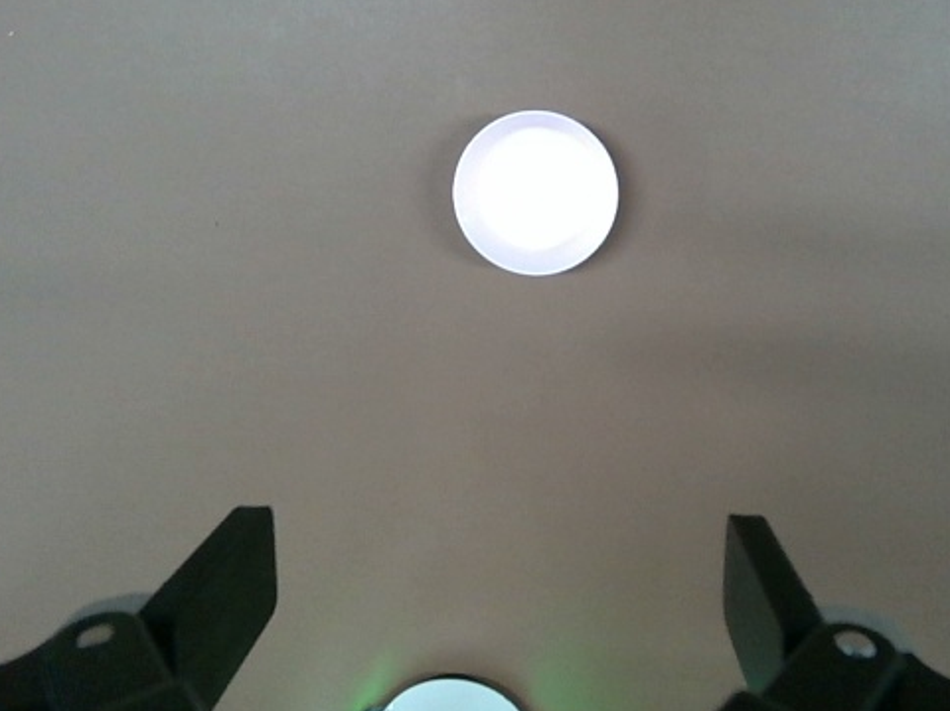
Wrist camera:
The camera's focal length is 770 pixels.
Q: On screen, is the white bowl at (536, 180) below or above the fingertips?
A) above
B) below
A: A) above
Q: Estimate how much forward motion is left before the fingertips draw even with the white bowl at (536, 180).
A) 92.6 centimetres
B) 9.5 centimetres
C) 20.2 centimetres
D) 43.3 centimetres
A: D) 43.3 centimetres
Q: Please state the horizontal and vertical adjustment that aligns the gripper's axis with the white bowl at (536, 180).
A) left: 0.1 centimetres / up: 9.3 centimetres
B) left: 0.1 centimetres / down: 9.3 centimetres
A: A) left: 0.1 centimetres / up: 9.3 centimetres
